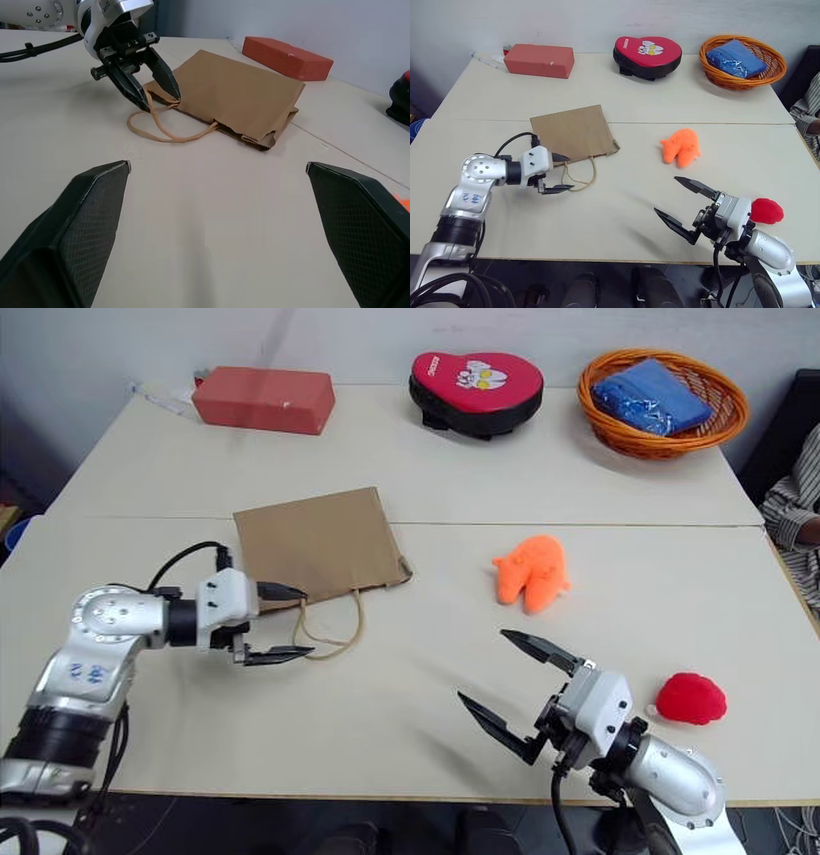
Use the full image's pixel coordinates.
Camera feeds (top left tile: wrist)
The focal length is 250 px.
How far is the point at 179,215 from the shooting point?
7.84 inches

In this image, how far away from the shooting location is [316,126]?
387 mm

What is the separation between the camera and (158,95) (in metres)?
0.347

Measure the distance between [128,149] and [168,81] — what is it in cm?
10.2

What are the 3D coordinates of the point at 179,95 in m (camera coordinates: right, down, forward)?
(-0.027, -0.071, 0.306)

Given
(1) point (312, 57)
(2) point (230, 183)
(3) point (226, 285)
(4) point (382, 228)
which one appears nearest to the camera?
(4) point (382, 228)

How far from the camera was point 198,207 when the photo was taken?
0.210 metres

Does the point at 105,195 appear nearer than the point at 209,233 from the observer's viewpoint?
Yes

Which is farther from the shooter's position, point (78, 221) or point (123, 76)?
point (123, 76)

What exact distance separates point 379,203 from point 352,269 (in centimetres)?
2.2

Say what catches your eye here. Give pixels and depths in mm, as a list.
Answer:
- bag (237,90): 346 mm

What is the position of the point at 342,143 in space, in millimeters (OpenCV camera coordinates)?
(196, -13, 349)

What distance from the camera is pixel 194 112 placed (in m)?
0.331

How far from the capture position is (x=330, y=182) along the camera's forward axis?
84 mm

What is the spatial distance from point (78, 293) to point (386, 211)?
7.8 cm

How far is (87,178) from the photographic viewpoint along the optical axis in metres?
0.073

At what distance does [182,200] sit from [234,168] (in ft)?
0.242

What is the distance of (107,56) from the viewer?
0.914ft
